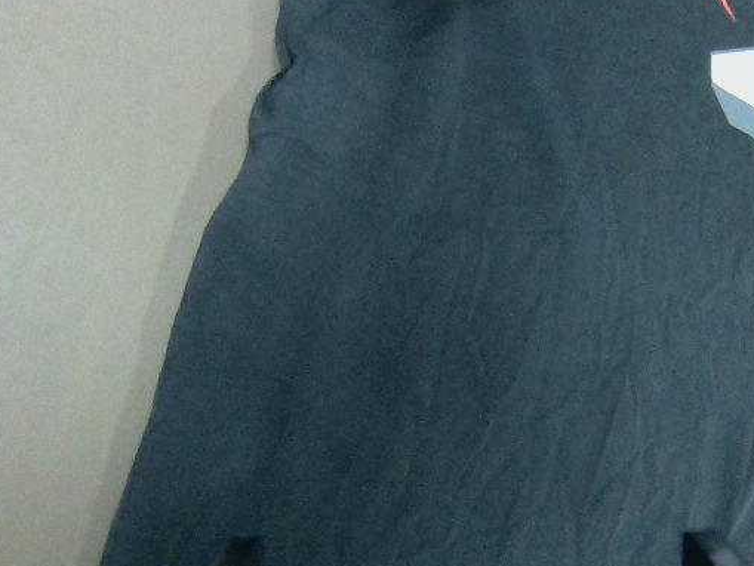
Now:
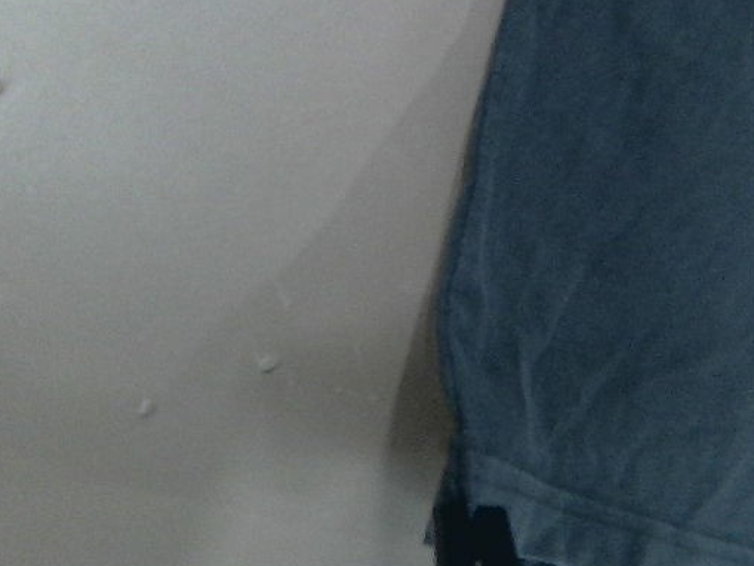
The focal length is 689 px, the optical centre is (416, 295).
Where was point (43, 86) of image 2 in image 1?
out of view
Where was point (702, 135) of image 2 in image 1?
out of view
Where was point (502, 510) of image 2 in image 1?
out of view
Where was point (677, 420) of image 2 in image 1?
out of view
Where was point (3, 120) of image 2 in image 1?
out of view
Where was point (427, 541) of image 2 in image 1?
out of view
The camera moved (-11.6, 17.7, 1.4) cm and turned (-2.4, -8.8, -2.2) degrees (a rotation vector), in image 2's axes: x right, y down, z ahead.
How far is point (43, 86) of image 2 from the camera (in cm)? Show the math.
Same point in image 1: out of view, so can't triangulate
Estimated depth ≈ 14.2 cm
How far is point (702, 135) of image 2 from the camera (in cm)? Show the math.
Same point in image 1: out of view, so can't triangulate
Estimated depth ≈ 19.0 cm
